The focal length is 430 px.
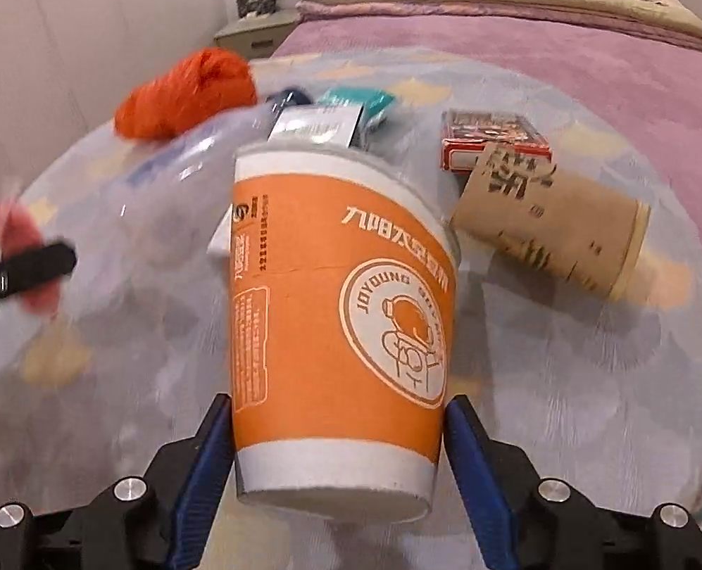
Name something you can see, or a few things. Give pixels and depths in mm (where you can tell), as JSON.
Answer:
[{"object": "red-printed box", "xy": [491, 134]}, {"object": "bed", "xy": [662, 77], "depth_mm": 868}]

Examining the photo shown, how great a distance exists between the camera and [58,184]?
0.345 metres

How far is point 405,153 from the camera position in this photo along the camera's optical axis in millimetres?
286

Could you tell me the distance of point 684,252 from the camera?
199 millimetres

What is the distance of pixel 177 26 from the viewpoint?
1625 mm

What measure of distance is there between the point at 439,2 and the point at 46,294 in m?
1.595

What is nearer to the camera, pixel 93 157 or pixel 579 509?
pixel 579 509

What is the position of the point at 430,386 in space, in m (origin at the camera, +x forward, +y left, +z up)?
(0.109, -0.021, -0.026)

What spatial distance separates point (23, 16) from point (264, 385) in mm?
1385

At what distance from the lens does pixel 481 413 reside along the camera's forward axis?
16.3 cm

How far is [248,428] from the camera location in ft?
0.328

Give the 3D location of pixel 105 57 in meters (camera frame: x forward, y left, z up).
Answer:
(1.192, 0.853, 0.807)

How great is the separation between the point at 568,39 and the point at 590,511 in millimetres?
1430

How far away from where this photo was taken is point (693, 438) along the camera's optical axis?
13.4 cm

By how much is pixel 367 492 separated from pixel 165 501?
4.5 cm

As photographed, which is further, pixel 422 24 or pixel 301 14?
pixel 301 14

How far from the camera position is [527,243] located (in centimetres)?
17.2
